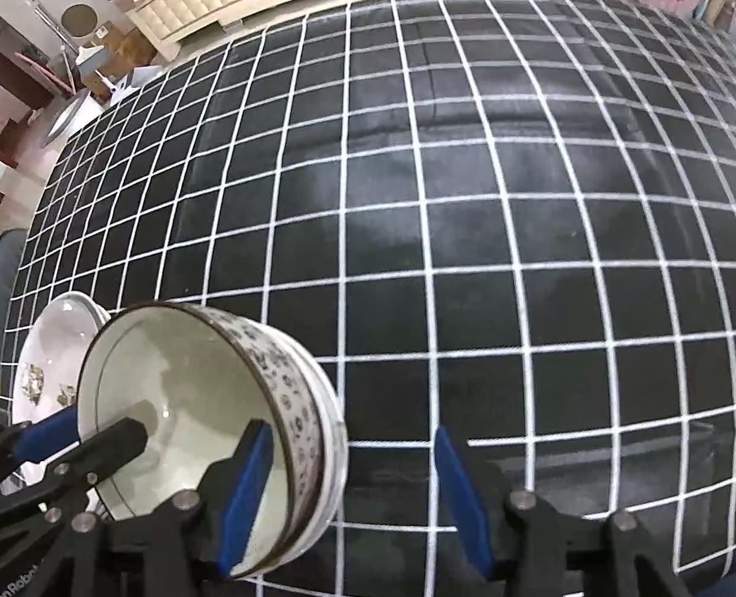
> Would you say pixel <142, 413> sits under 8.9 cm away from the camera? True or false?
false
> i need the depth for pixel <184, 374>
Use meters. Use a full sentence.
The depth of pixel <184, 374> is 0.136 m.
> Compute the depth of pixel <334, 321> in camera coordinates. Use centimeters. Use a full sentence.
The distance between the lens and pixel <334, 321> is 20.5 cm.
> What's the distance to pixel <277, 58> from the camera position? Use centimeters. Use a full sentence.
Measured from the camera, pixel <277, 58> is 30.9 cm away.
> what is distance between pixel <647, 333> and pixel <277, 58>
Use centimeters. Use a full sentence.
Measured point to point, pixel <647, 333> and pixel <277, 58> are 39.0 cm apart.
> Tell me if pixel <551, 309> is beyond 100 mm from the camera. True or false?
true
